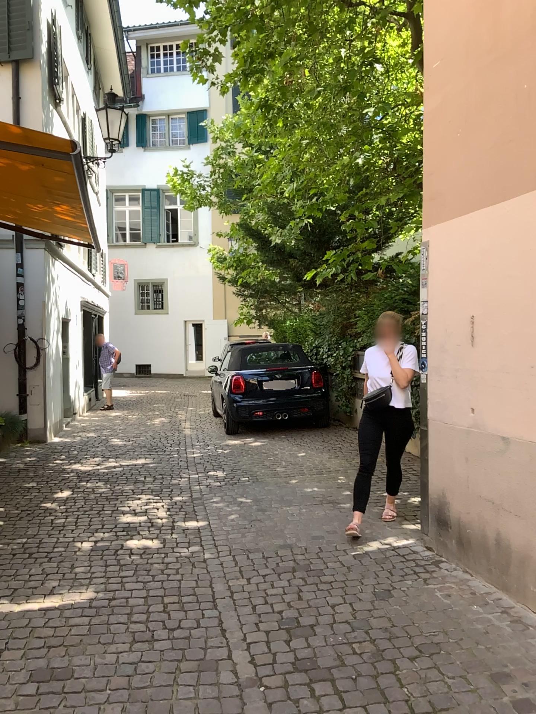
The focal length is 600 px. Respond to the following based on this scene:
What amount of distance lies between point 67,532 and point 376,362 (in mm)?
2650

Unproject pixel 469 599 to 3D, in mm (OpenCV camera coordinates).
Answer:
(1078, 1322, 3217)

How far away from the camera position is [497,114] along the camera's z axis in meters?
3.28

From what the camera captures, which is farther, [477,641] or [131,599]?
[131,599]

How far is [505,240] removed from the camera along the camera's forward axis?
3.23 metres

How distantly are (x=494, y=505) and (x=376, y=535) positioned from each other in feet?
3.72

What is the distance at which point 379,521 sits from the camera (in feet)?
14.9

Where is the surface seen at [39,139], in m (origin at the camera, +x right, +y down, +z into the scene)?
(-1.49, -1.39, 3.85)

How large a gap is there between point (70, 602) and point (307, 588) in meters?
1.33

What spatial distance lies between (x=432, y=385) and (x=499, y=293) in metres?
0.88

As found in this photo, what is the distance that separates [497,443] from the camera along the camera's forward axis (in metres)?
3.33

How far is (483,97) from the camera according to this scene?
11.1 ft

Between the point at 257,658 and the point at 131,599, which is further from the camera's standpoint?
the point at 131,599

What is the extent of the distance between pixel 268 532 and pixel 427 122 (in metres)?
3.11

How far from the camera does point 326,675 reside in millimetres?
2578

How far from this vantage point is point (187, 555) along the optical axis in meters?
4.01

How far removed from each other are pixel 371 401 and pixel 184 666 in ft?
7.79

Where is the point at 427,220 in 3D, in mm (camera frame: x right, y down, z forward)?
(1071, -913, 4043)

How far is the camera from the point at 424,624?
296 cm

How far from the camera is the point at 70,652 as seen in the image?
2.76 meters
